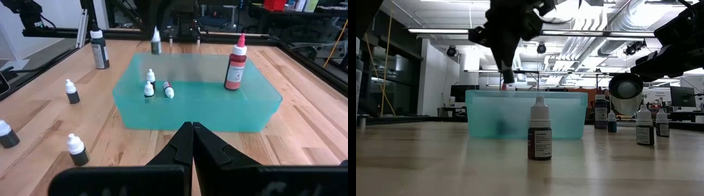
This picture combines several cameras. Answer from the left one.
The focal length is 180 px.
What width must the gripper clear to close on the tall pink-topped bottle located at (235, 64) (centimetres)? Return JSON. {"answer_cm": 3.2}
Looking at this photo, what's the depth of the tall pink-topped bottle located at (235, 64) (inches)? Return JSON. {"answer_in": 14.4}
